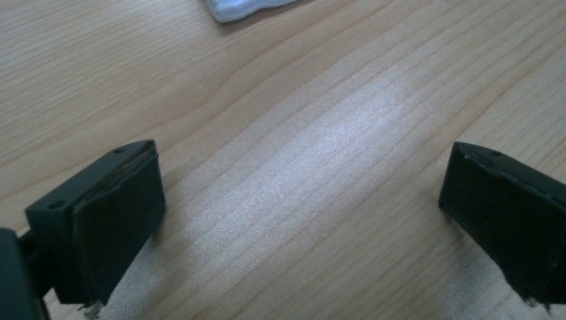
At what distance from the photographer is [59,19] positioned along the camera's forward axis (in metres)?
0.128

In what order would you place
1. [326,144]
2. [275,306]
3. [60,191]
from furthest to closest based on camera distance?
[326,144] → [275,306] → [60,191]

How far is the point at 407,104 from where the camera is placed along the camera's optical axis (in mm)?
115

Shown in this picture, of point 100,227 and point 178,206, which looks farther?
point 178,206

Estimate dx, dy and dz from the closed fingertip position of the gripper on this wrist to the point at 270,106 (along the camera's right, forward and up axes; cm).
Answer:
(-1.5, 0.2, 2.3)

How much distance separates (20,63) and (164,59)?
0.058 m

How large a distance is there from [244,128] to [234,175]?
0.019 meters

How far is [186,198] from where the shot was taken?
99 mm

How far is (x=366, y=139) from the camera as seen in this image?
0.109 m

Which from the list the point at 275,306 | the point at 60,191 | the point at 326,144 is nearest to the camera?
the point at 60,191

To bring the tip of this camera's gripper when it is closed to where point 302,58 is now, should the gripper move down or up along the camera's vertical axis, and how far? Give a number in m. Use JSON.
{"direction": "up", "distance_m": 0.045}

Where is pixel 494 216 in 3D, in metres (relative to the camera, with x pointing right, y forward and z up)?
(0.052, 0.071, -0.014)

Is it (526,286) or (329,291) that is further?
(329,291)

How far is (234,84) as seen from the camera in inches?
4.59

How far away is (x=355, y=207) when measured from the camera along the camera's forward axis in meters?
0.099

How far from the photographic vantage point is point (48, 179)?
100mm

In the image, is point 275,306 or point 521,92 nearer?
point 275,306

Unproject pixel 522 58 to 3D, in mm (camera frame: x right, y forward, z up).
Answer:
(105, 126, 45)

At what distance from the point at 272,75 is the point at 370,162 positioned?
0.171ft

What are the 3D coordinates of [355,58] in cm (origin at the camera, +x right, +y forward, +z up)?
(3.1, 12.3, 4.4)

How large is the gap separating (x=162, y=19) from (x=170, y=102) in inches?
1.76

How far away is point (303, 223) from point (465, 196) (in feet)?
0.157

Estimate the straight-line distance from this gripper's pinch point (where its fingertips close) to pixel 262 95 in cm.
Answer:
3.3

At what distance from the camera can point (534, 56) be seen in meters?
0.126

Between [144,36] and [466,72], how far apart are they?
0.139 m

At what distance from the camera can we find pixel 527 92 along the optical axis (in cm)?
11.9

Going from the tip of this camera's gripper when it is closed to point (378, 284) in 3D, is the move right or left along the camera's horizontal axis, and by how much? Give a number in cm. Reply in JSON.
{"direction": "right", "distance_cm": 2.0}
